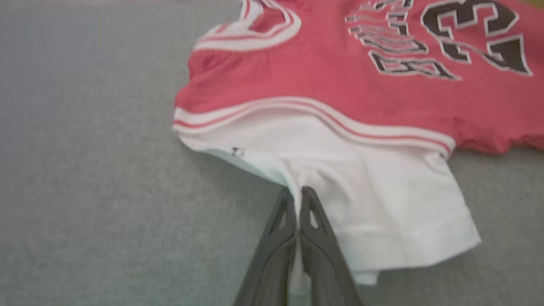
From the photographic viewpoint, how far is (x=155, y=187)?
134mm

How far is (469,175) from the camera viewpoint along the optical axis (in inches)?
5.56

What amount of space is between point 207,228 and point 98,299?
0.049 m

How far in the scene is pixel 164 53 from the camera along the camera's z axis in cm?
21.4

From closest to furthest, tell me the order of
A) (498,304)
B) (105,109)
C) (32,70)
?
(498,304), (105,109), (32,70)

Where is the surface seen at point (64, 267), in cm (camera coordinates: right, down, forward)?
(-8.6, 4.7, 11.0)

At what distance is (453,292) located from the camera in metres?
0.106

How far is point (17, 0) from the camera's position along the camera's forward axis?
45.95 inches

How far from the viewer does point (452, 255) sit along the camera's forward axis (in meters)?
0.106

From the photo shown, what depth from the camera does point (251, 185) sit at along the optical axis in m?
0.135

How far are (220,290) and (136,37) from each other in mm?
219

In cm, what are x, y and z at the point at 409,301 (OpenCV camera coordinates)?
(6.0, 6.5, 10.4)

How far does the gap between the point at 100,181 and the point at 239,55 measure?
11.9cm

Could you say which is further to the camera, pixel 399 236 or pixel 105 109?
pixel 105 109

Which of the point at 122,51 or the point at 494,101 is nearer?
the point at 494,101

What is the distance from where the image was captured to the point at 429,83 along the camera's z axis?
0.188 metres

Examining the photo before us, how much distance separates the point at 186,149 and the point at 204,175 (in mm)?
21

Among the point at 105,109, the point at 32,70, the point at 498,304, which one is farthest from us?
the point at 32,70

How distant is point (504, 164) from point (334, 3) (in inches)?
8.75

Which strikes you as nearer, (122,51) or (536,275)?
(536,275)

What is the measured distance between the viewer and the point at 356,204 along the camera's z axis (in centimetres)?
11.5

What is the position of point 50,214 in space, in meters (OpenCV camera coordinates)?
(-0.102, 0.029, 0.124)

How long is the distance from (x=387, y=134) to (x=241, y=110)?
0.085 m
